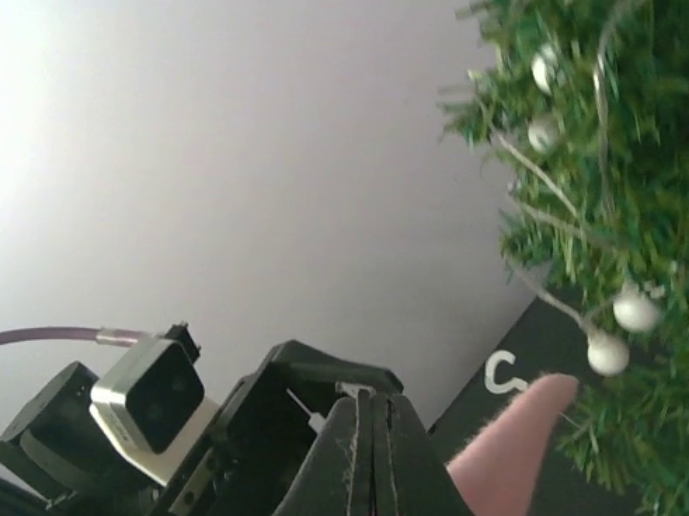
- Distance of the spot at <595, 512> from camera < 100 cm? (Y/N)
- Y
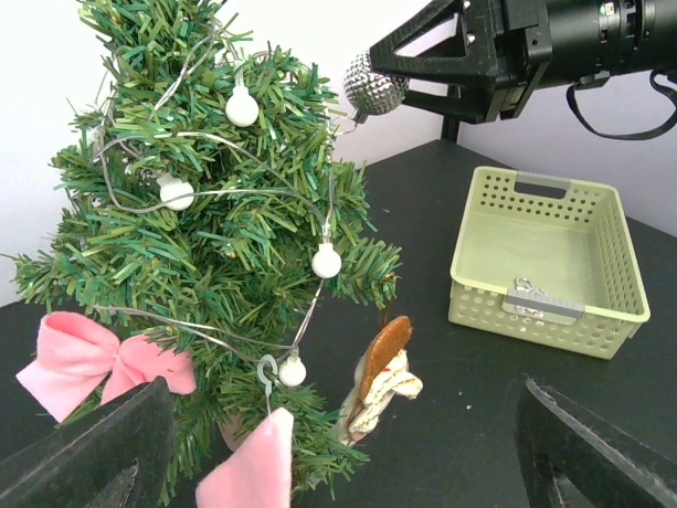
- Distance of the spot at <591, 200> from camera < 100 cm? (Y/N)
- Y
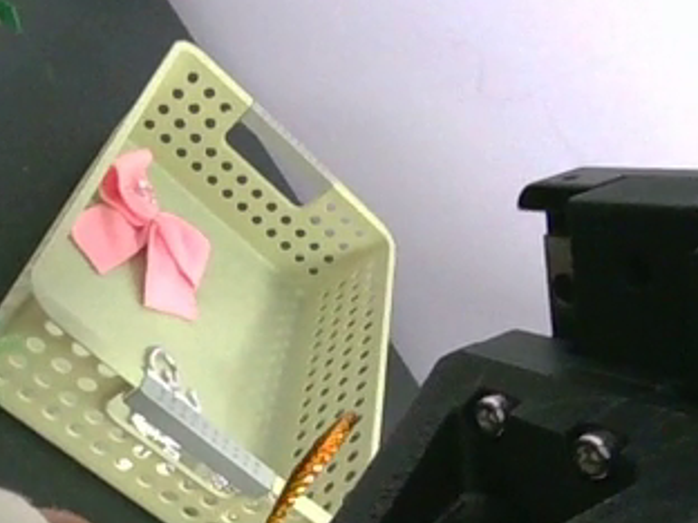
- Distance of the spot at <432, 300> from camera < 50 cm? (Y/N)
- N
